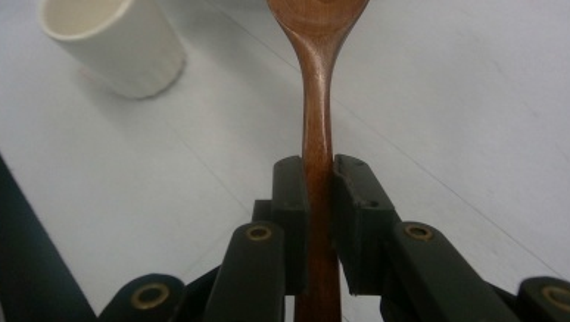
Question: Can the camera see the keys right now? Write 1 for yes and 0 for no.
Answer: 0

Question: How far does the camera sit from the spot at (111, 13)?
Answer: 0.224 m

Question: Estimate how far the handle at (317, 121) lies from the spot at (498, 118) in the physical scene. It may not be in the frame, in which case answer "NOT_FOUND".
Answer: 0.154 m

